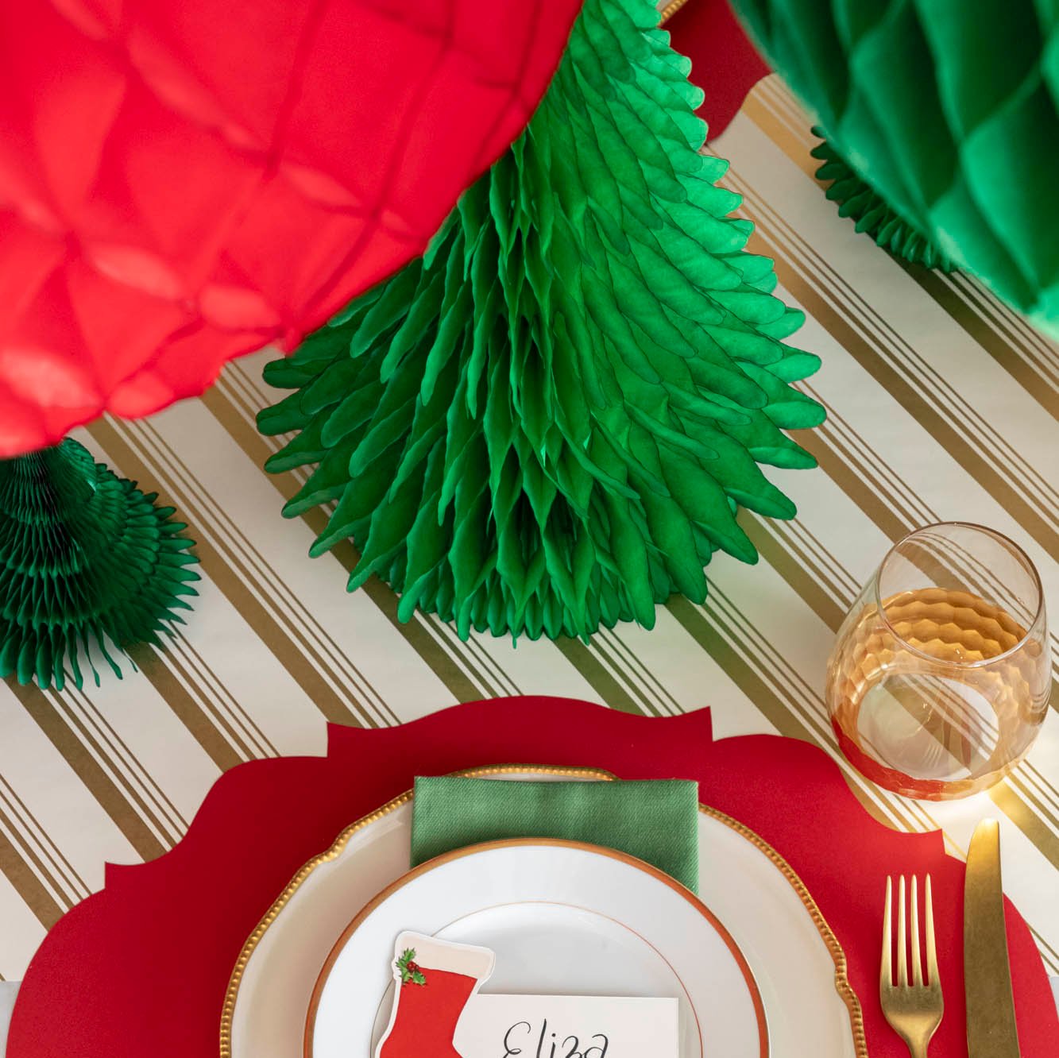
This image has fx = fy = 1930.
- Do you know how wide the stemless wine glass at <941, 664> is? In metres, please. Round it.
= 0.09
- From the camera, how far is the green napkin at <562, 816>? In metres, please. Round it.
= 0.75
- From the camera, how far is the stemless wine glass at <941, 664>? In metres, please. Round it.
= 0.73
